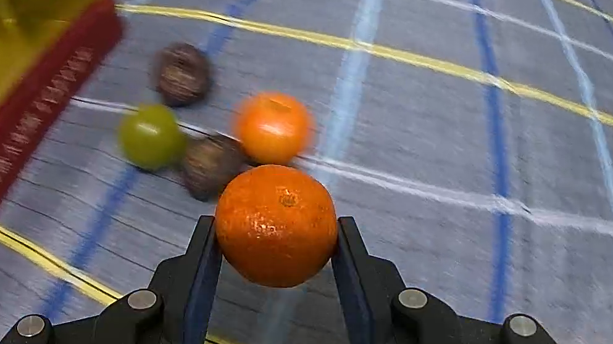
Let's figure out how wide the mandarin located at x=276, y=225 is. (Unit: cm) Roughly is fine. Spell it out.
four centimetres
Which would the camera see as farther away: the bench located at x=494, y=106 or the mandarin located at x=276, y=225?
the bench
